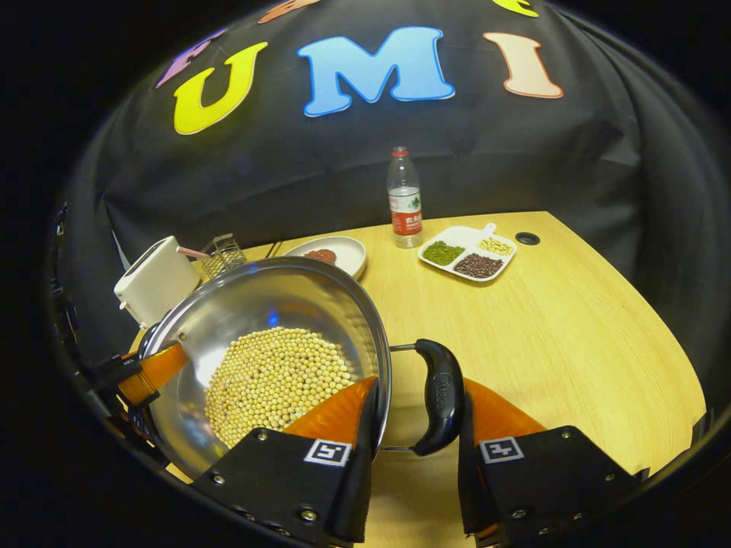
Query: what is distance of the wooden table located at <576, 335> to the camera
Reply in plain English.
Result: The z-distance from the camera to the wooden table located at <576, 335> is 22.4 centimeters.
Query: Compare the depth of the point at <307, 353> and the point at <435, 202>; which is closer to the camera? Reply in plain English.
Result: Looking at the point at <307, 353> and the point at <435, 202>, what sits nearer the lens is the point at <307, 353>.
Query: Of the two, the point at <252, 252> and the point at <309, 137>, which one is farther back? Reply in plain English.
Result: Of the point at <252, 252> and the point at <309, 137>, the more distant from the viewpoint is the point at <252, 252>.
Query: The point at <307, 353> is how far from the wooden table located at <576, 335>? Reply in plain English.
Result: As the crow flies, the wooden table located at <576, 335> to the point at <307, 353> is 32.6 centimeters.
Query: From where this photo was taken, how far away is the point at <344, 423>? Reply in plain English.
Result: Along the camera's viewing axis, the point at <344, 423> is 8.6 centimeters out.
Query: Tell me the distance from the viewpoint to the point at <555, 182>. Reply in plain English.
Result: Looking through the camera, the point at <555, 182> is about 44.2 centimeters away.
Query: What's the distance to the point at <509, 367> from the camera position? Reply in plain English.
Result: Along the camera's viewing axis, the point at <509, 367> is 22.8 centimeters out.
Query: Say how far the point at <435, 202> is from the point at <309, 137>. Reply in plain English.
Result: From the point at <435, 202> to the point at <309, 137> it is 35.8 centimeters.
